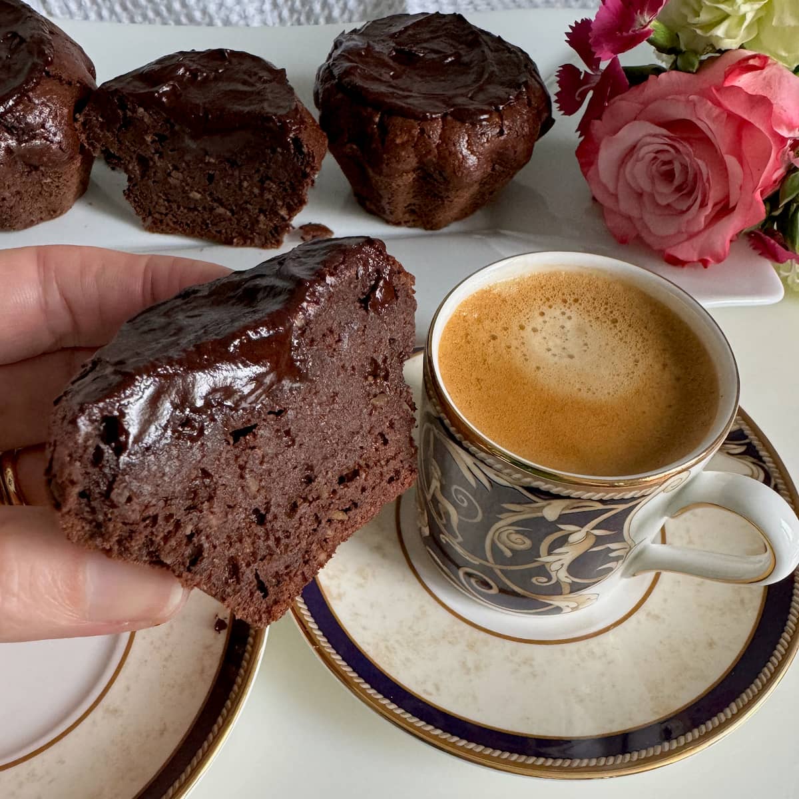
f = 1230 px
Give an estimate of the distance between the coffee crema located at (x=579, y=374) and the chocolate muffin located at (x=246, y=423). 6.3 centimeters
depth from camera for the coffee crema located at (x=579, y=374) 22.0 centimeters
Identify whichever of the spot at pixel (x=128, y=91) and the chocolate muffin located at (x=246, y=423) lies farther from the camera. the spot at pixel (x=128, y=91)
How far is it from the spot at pixel (x=582, y=675) over to the spot at pixel (x=128, y=91)? 19.1 centimeters
I want to know how far the spot at pixel (x=530, y=427) is from the camera. 21.2 centimeters
